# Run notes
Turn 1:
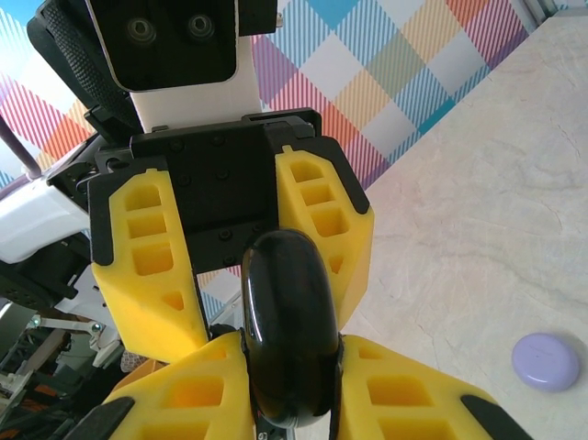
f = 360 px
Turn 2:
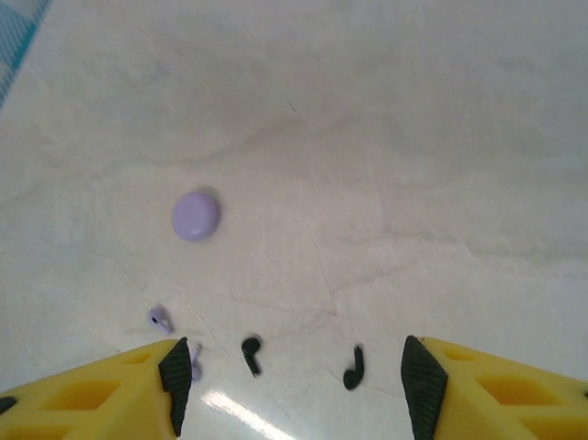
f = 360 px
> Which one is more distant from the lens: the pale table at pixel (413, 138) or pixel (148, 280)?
pixel (148, 280)
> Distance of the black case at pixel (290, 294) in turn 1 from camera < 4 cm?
no
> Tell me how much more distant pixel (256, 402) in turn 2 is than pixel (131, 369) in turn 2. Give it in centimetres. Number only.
23.4
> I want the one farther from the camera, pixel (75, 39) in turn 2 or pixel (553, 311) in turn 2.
pixel (75, 39) in turn 2
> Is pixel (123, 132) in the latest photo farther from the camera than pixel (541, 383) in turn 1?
yes
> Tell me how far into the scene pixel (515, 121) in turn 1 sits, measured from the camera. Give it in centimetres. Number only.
53.1
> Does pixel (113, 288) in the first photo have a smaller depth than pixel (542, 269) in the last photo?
yes
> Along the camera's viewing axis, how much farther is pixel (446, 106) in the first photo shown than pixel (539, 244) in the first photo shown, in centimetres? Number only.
34.5
